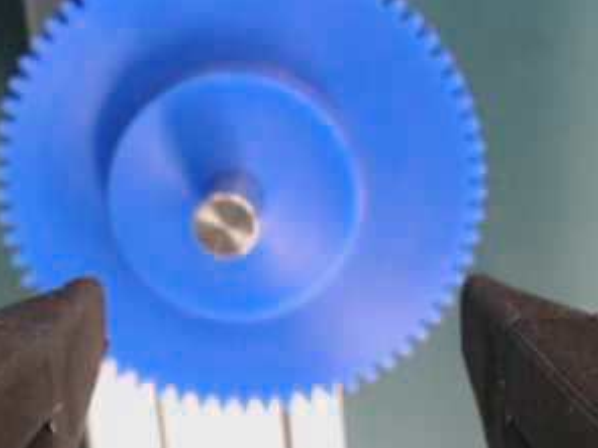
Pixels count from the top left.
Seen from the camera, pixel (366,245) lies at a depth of 27 cm.
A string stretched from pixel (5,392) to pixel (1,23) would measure 21 cm.
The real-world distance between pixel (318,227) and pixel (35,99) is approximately 6 cm.
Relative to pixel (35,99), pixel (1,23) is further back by 5 cm.
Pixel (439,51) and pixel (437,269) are 5 cm apart.
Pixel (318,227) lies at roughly 26 cm from the camera.
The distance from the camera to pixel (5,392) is 13 cm.
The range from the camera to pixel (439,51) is 26 cm.
